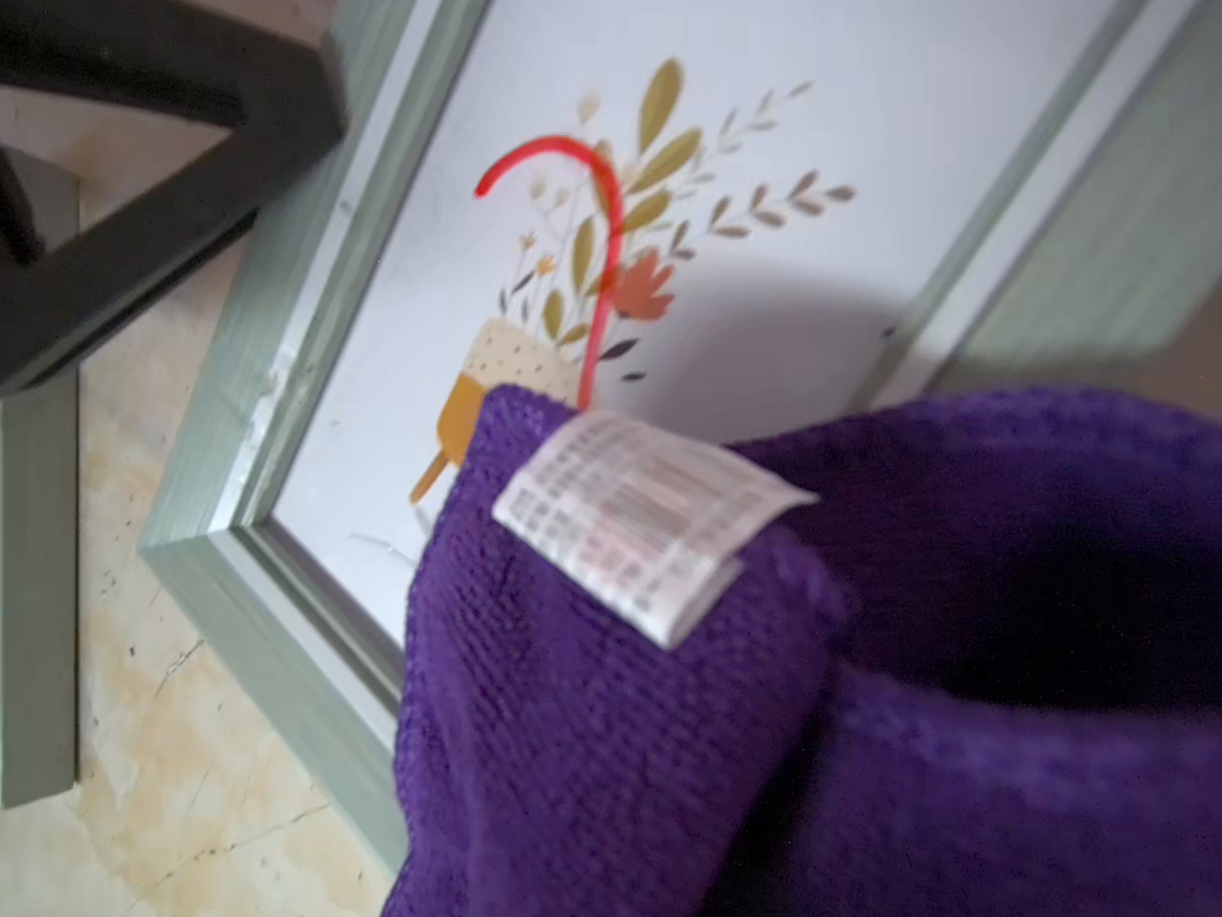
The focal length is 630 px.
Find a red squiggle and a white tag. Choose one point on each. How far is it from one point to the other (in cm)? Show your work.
Red squiggle: at (566, 145), depth: about 11.9 cm
White tag: at (641, 505), depth: about 6.9 cm
Gap across the image: about 6.6 cm
Depth gap = 11.9 - 6.9 = 5.0 cm
Total distance = sqrt(gap across the image^2 + depth gap^2) = sqrt(6.6^2 + 5.0^2) = 8.3 cm
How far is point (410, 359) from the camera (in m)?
0.14
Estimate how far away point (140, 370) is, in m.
0.20
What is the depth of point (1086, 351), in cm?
7.9
